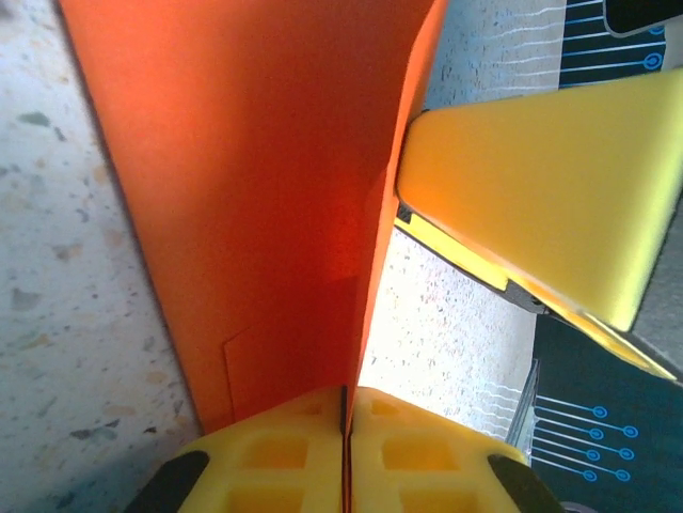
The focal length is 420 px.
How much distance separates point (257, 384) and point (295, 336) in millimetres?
13

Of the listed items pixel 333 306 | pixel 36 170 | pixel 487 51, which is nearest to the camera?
pixel 36 170

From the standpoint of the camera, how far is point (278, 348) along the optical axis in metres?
0.09

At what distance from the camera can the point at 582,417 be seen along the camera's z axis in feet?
2.01

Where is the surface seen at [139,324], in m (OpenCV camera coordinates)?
(-0.031, 0.011, 0.064)

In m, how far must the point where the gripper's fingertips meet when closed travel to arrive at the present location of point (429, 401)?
0.11

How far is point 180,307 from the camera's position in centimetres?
6.9

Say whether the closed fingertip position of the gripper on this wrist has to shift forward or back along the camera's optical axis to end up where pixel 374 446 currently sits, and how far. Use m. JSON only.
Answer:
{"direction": "back", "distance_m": 0.028}

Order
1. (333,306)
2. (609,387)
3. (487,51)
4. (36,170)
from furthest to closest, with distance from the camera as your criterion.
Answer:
(609,387)
(487,51)
(333,306)
(36,170)

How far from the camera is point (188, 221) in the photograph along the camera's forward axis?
0.223 ft

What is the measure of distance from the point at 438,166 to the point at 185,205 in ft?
0.14

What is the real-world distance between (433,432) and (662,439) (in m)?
0.69

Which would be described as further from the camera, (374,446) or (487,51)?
(487,51)

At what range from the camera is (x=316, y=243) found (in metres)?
0.10

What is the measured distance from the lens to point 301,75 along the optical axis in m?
0.09

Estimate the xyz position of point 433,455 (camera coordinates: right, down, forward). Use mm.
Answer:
(15, 33, 69)

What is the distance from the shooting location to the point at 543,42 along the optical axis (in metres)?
0.35

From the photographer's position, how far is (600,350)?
1.905ft

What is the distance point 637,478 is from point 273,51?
76.4 cm

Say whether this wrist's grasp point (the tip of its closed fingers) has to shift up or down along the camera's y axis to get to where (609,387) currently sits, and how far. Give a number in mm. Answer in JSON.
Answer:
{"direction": "down", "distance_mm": 152}

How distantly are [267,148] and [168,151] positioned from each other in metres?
0.02

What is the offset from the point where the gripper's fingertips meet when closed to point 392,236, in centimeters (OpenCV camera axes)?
(1.6, -4.1, 4.5)

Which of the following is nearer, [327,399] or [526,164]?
[526,164]

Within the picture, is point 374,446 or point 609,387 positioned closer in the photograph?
point 374,446

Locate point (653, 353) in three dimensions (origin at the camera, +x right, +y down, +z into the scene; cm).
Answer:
(4.6, 1.4, 6.1)

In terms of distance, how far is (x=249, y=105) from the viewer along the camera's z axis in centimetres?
7.7
